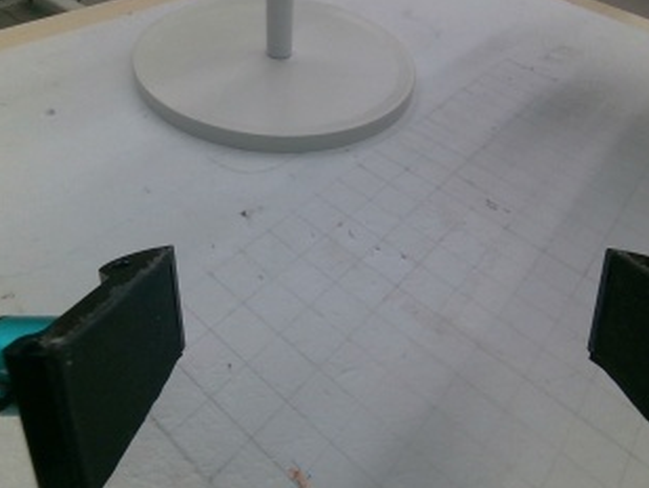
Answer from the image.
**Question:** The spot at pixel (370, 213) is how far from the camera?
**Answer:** 258 mm.

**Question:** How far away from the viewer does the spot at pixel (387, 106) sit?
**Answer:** 313 mm.

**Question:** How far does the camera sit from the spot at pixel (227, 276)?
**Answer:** 222 mm.

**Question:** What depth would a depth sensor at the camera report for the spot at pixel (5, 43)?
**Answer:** 345 mm.

